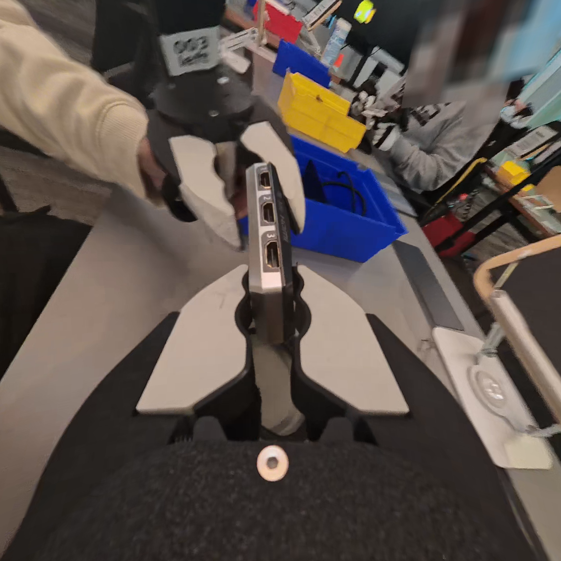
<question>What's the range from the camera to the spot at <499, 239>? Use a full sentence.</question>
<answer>Relative to the camera, the spot at <499, 239> sits at a depth of 3.85 m.</answer>
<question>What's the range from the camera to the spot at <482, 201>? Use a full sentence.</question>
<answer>Relative to the camera, the spot at <482, 201> sits at a depth of 4.42 m.</answer>
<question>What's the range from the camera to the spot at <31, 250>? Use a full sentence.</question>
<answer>Relative to the camera, the spot at <31, 250> sits at a depth of 0.33 m.</answer>
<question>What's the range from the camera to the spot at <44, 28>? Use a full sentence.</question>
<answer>Relative to the camera, the spot at <44, 28> sits at a depth of 1.90 m.</answer>
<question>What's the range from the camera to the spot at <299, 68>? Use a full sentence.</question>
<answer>Relative to the camera, the spot at <299, 68> sits at a depth of 1.25 m.</answer>
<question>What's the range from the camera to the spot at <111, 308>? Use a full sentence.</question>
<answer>Relative to the camera, the spot at <111, 308> sits at a depth of 0.26 m.</answer>
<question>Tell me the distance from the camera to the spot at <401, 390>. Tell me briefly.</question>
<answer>The spot at <401, 390> is at a depth of 0.07 m.</answer>
